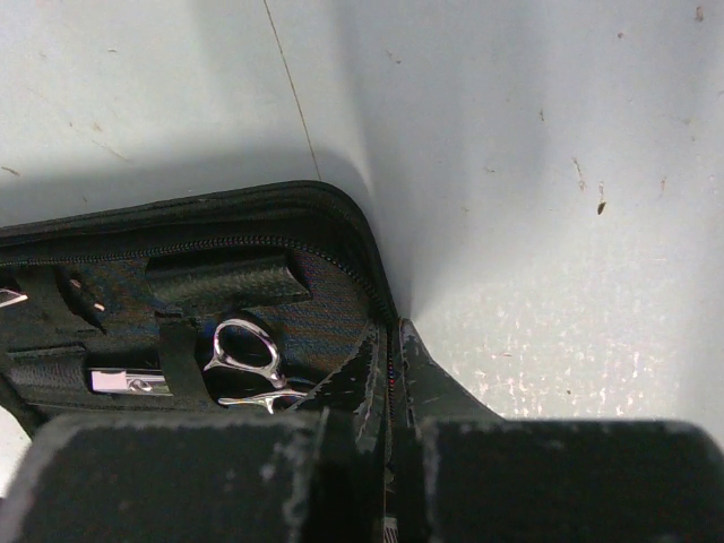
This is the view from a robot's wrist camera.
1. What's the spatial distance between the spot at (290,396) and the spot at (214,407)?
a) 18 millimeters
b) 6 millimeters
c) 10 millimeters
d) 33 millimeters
d
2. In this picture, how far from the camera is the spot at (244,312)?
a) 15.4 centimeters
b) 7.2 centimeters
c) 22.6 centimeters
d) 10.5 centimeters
a
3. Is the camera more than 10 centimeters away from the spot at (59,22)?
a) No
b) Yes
b
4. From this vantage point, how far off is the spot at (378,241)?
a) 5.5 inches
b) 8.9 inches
a
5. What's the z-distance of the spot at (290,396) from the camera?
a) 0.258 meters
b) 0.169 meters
b
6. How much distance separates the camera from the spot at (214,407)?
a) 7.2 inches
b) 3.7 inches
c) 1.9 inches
a
